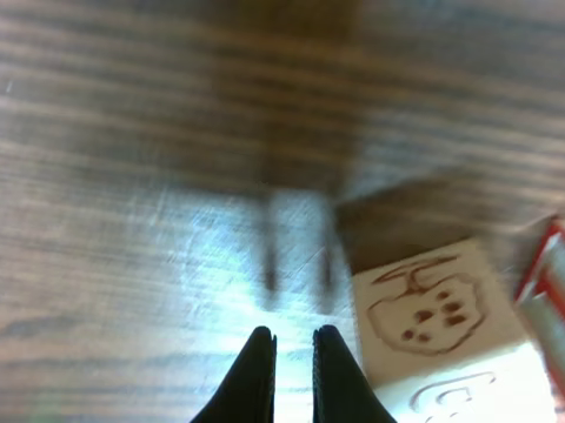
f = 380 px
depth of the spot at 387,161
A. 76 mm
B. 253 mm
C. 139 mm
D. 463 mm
A
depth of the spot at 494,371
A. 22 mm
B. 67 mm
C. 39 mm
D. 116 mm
B
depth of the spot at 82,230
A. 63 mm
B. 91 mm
B
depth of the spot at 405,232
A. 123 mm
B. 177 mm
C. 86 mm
C
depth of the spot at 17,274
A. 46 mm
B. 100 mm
B
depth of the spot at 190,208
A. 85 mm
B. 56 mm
A
